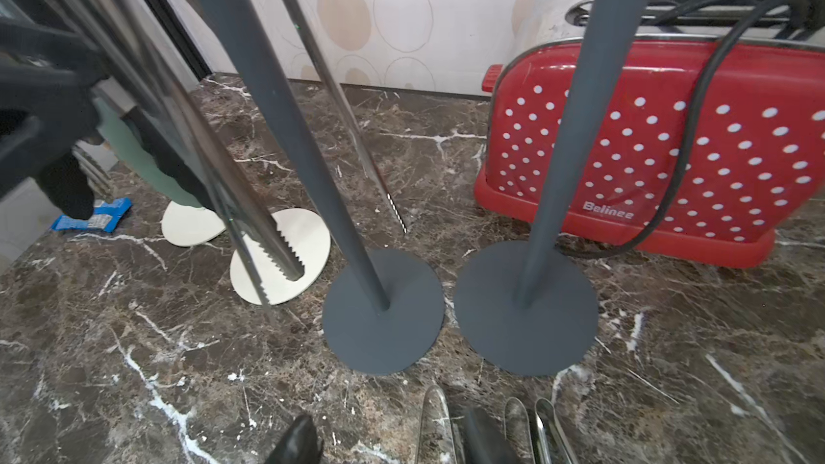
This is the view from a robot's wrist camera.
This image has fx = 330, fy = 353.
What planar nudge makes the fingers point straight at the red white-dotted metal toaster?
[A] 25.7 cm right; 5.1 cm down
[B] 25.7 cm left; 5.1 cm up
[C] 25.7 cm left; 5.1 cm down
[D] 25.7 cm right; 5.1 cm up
D
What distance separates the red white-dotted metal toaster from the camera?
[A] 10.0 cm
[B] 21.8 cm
B
